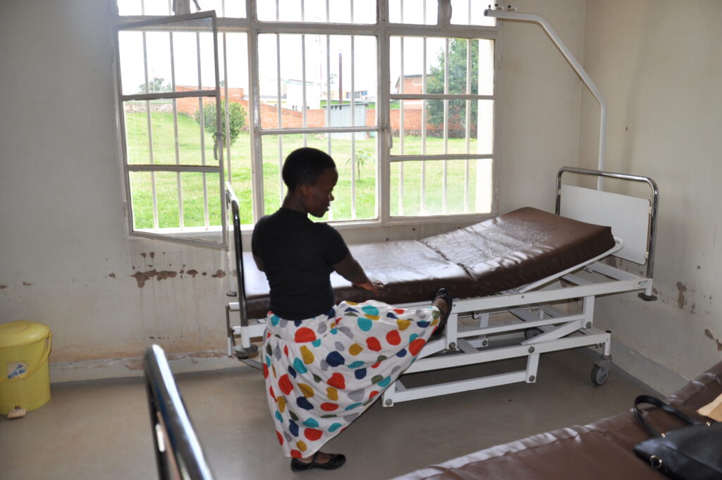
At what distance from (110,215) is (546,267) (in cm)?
269

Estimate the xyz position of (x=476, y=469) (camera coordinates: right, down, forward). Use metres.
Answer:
(0.34, 0.67, 1.77)

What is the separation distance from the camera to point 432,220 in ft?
14.2

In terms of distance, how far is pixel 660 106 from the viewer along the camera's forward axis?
12.1 feet

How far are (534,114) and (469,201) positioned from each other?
79cm

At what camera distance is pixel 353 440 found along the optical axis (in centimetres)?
321

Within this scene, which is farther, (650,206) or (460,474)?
(650,206)

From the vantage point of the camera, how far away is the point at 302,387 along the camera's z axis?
2.68 metres

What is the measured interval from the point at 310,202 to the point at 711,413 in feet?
5.42

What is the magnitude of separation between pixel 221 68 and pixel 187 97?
1.59ft

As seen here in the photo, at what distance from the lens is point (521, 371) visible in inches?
140

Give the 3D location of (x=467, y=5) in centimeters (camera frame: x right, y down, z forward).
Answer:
(75, -166, 423)

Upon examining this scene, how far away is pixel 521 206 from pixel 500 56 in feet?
3.63

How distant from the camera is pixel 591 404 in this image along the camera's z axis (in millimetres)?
3564

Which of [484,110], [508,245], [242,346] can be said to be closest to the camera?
[242,346]

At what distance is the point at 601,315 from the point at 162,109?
3319 mm

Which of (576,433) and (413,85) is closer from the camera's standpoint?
(576,433)

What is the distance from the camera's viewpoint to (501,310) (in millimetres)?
4242

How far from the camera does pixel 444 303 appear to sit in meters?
3.04

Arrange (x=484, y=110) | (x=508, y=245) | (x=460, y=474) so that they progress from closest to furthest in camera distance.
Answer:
1. (x=460, y=474)
2. (x=508, y=245)
3. (x=484, y=110)

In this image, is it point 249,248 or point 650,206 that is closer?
point 650,206

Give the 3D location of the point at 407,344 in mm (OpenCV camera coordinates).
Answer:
(216, 483, 2762)

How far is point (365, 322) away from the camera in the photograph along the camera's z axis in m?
2.67
